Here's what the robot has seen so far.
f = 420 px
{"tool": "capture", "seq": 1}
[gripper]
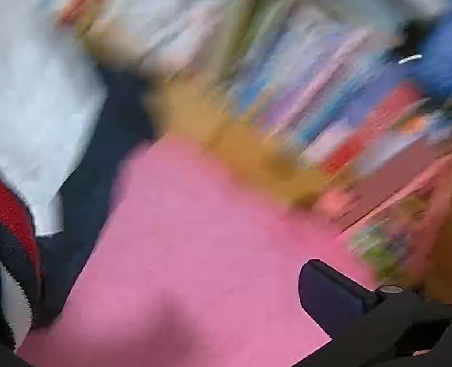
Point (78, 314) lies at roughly two hundred twenty-five millimetres from the camera.
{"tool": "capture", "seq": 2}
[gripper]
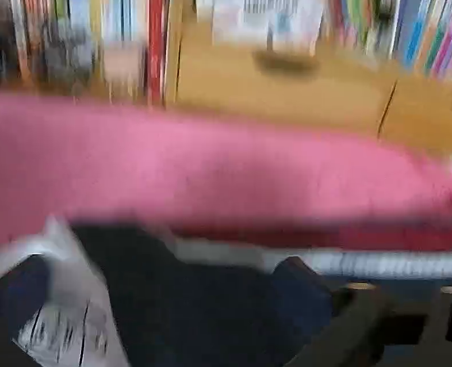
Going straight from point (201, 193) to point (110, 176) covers eighty-four millimetres.
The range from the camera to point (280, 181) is four hundred five millimetres.
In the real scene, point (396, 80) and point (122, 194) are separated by three hundred eight millimetres, point to point.
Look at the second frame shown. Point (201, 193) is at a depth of three hundred eighty millimetres.
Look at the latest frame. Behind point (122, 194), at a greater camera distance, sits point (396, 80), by seventy millimetres.
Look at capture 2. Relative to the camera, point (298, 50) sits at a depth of four hundred thirty-two millimetres.
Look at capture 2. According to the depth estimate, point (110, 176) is three hundred eighty-one millimetres from the camera.
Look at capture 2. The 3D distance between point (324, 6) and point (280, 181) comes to one hundred eighty-four millimetres.
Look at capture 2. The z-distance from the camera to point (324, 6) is four hundred six millimetres.
